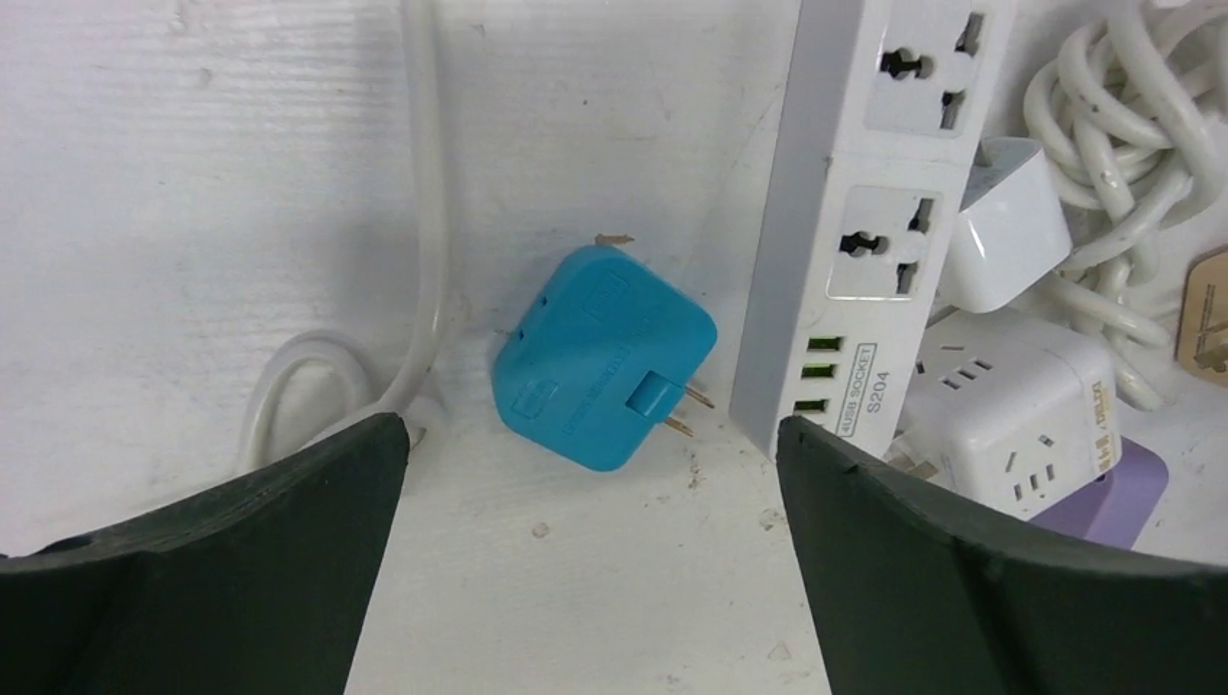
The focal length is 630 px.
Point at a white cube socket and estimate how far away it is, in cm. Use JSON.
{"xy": [1015, 413], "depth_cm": 19.3}
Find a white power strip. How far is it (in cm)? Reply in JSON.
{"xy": [869, 217], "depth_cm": 18.3}
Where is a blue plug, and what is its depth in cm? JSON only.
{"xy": [601, 362], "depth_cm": 19.4}
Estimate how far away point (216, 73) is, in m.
0.15
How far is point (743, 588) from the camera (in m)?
0.27
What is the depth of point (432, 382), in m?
0.20
